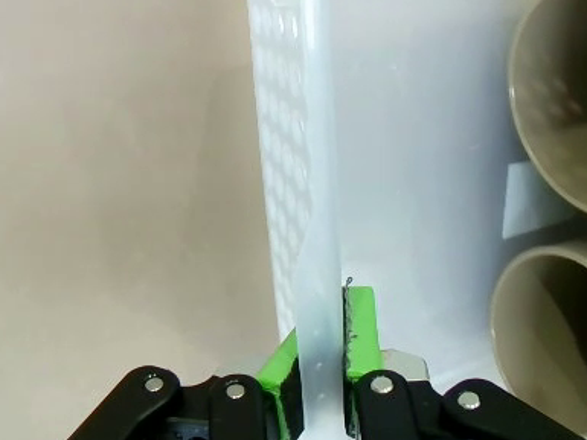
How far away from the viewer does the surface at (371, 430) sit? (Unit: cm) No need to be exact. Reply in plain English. From where the picture was taken, the surface at (371, 430) is about 10 centimeters away.
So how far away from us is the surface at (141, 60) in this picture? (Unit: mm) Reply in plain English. Measured from the camera, the surface at (141, 60) is 181 millimeters away.
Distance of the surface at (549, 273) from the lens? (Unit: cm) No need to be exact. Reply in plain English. Looking through the camera, the surface at (549, 273) is about 24 centimeters away.
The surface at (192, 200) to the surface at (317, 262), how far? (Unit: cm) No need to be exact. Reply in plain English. The direct distance between the surface at (192, 200) and the surface at (317, 262) works out to 9 centimeters.
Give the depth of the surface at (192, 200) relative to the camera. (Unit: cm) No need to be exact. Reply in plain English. The surface at (192, 200) sits 21 centimeters from the camera.
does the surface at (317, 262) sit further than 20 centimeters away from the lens No.
